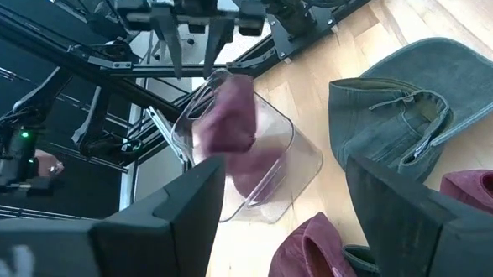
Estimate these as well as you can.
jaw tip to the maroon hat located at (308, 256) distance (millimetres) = 224
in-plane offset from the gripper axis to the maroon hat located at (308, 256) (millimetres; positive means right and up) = 41, -179
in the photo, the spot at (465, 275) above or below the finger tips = below
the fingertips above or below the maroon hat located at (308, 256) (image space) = above
